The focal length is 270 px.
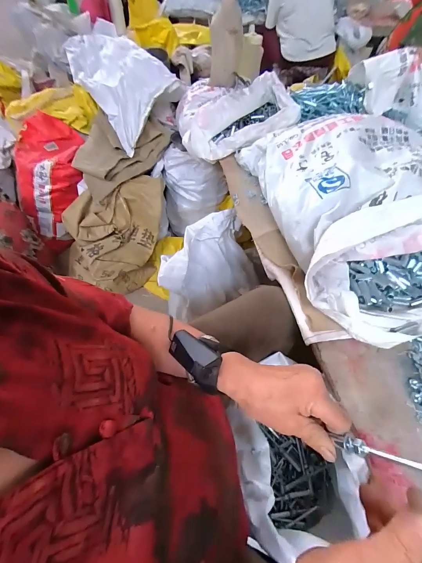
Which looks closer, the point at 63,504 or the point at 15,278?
the point at 63,504

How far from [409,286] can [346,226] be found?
0.175 meters

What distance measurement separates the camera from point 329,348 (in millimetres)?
442

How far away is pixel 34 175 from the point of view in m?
0.918

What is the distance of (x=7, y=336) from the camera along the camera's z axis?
192mm

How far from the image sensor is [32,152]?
92.8cm

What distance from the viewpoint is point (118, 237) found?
98.4 centimetres

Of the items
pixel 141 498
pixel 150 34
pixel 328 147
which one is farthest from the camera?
pixel 150 34

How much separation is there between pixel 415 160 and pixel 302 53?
1.968 metres

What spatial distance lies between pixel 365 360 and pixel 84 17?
165.2 cm

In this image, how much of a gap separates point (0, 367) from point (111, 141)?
0.985 meters

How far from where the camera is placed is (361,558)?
0.670 ft

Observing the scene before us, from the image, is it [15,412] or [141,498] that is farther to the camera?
[141,498]

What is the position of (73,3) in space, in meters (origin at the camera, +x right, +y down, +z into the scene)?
(-0.626, -1.266, 1.219)

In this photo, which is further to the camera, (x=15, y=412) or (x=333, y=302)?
(x=333, y=302)

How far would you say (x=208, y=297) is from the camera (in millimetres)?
786

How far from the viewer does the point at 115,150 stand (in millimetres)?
941

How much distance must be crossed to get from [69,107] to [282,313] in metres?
1.068

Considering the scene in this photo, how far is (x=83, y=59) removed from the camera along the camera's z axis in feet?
3.443

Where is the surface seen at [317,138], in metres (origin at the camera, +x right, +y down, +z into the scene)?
(0.246, -0.329, 0.617)

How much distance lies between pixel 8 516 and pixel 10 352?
9.4cm

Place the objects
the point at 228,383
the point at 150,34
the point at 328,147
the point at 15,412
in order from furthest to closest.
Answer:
the point at 150,34 → the point at 328,147 → the point at 228,383 → the point at 15,412

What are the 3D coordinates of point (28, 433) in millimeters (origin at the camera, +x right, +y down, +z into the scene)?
(-116, 97, 170)
